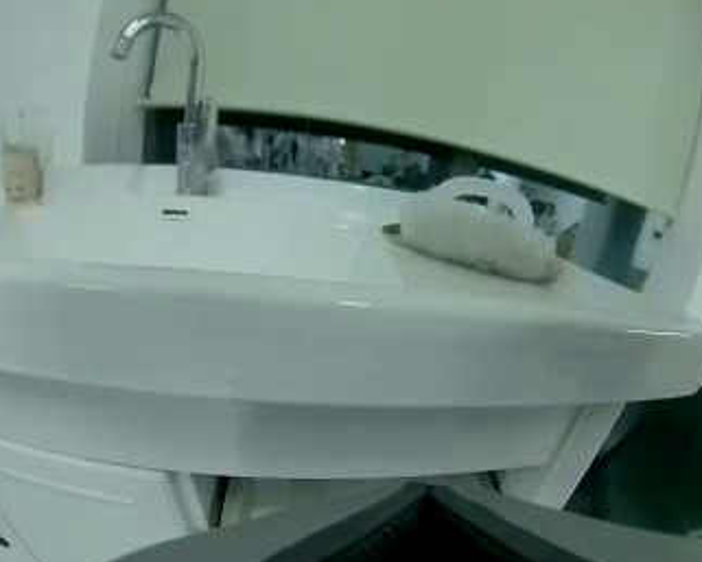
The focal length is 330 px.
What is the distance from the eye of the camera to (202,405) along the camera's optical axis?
0.176 metres

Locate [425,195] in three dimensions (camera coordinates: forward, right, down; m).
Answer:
(0.359, 0.080, -0.096)

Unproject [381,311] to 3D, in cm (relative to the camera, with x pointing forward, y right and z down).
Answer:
(12.4, 1.1, 1.1)

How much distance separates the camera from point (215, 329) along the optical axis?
0.401 ft

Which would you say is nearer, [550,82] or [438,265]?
[438,265]

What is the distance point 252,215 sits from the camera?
0.497m

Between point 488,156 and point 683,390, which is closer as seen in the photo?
point 683,390

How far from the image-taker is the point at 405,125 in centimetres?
73.3

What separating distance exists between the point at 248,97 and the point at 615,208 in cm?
131.1

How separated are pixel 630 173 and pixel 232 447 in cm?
115.4

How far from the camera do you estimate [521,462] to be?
0.214 m

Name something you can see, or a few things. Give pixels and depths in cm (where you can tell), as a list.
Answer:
- drawer (47, 504)
- washbasin (221, 313): 12.1 cm
- chrome faucet (193, 154): 48.1 cm
- crumpled white cloth (480, 221): 32.3 cm

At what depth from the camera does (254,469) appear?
19.7 centimetres

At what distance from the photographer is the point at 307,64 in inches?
26.99

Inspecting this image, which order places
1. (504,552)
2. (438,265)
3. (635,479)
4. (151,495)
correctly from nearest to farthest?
(504,552)
(151,495)
(438,265)
(635,479)

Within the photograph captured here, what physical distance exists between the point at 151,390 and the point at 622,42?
1.201 meters

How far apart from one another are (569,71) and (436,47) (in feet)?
1.186

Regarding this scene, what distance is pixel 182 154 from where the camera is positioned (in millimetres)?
484
